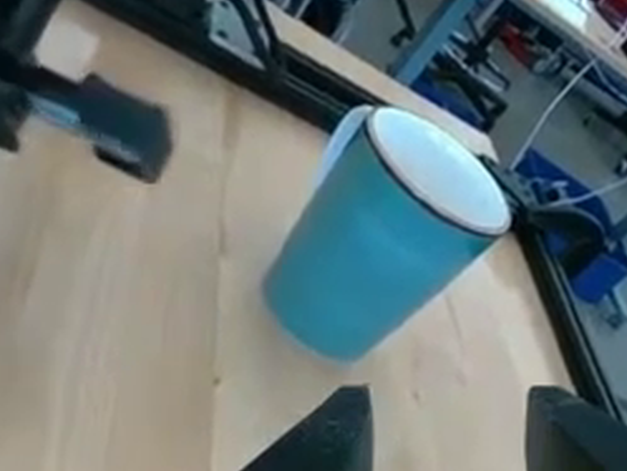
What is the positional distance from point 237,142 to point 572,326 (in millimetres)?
300

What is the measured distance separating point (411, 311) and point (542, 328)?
23.9 centimetres

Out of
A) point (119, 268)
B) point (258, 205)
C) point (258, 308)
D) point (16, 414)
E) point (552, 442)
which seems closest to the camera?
point (552, 442)

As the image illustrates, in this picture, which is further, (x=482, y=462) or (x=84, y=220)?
(x=482, y=462)

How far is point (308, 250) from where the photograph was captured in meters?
0.431

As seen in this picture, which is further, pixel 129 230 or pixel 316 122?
pixel 316 122

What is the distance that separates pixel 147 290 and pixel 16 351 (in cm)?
8.2

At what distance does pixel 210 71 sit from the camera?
615 millimetres

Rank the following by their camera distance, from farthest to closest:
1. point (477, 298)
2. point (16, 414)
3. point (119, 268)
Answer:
1. point (477, 298)
2. point (119, 268)
3. point (16, 414)

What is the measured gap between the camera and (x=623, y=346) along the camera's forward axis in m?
2.779

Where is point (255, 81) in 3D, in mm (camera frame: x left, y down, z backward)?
(42, -115, -625)

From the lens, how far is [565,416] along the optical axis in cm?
9.1

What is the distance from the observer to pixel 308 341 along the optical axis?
1.470ft

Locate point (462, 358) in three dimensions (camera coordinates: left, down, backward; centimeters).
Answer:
(-10.0, 8.3, -53.5)

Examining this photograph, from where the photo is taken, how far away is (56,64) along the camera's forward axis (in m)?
0.504

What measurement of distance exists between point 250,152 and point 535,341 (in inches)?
10.16

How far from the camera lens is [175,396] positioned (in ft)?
1.216

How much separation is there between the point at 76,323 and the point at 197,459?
82mm

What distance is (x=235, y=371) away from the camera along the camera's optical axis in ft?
1.329

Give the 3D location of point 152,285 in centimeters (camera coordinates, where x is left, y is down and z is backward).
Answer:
(8.0, 2.6, -41.4)

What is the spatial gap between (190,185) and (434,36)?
86.66 inches

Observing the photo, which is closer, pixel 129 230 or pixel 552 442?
pixel 552 442

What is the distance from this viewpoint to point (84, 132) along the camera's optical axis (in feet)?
0.999
